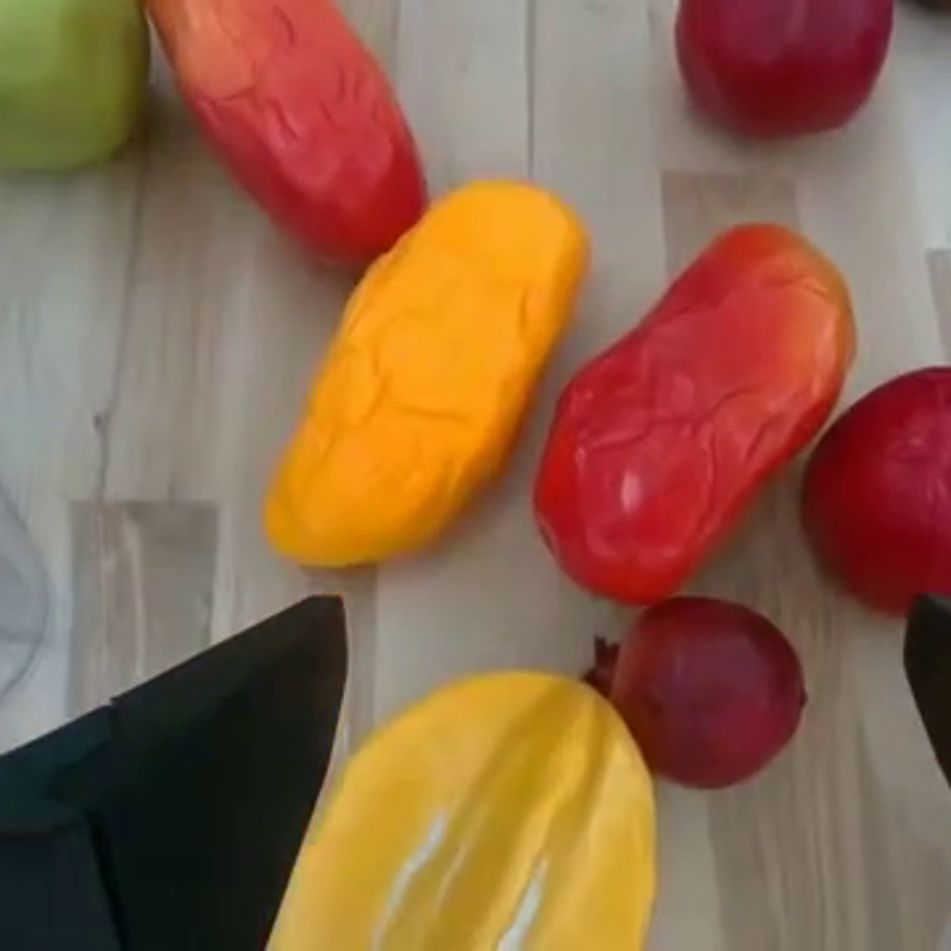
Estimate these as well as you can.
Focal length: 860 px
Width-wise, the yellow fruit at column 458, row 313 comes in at five centimetres.
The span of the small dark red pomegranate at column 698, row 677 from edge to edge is four centimetres.
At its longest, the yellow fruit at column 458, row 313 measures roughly eleven centimetres.
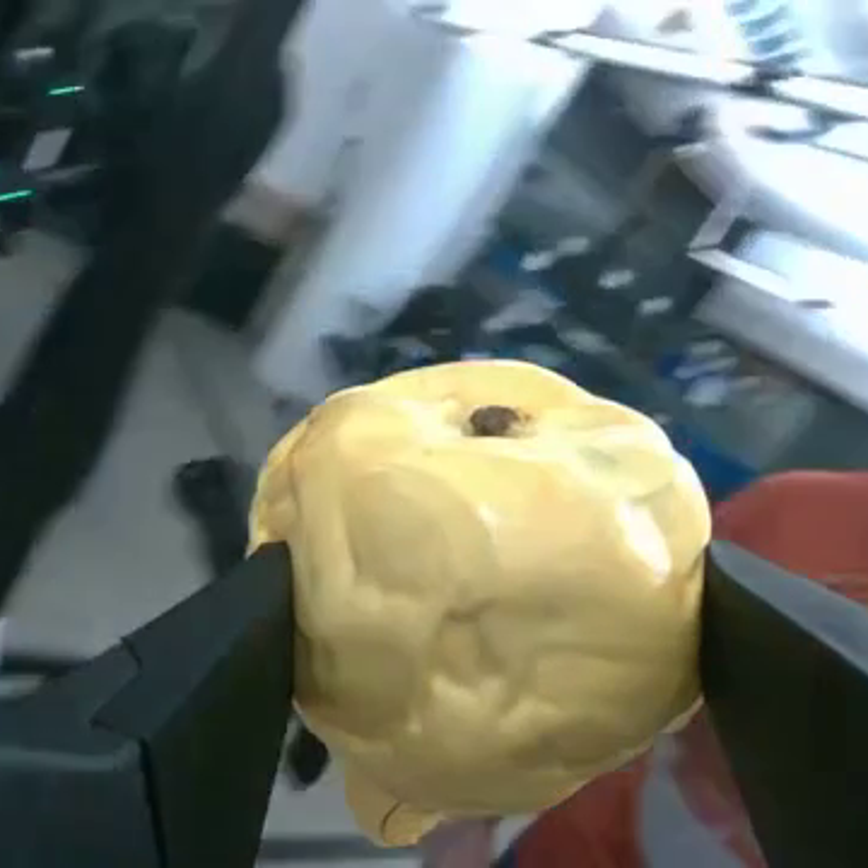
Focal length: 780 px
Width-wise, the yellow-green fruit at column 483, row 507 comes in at six centimetres.
